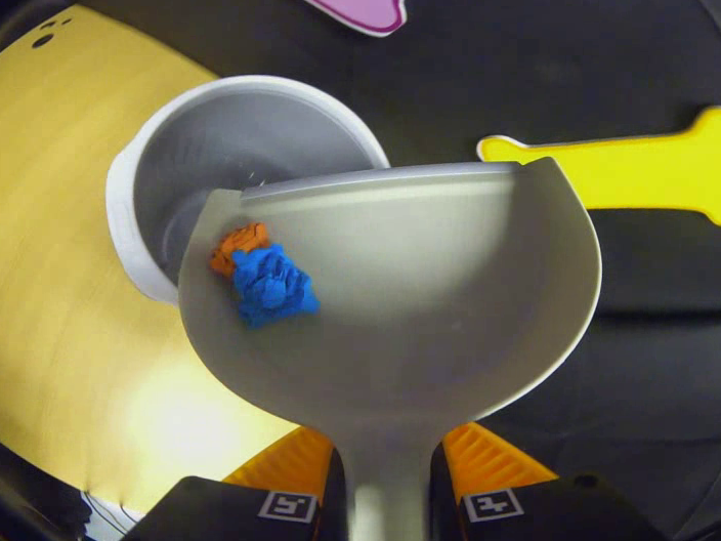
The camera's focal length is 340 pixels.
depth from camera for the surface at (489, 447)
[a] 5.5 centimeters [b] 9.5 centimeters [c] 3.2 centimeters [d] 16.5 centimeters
b
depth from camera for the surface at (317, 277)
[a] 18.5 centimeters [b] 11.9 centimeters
a
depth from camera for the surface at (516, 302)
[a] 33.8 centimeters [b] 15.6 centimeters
b
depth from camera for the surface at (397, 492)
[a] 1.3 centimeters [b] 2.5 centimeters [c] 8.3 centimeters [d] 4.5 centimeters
c
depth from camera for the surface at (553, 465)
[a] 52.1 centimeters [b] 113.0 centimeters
a
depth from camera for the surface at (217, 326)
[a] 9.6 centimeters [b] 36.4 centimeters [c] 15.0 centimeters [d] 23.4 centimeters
c
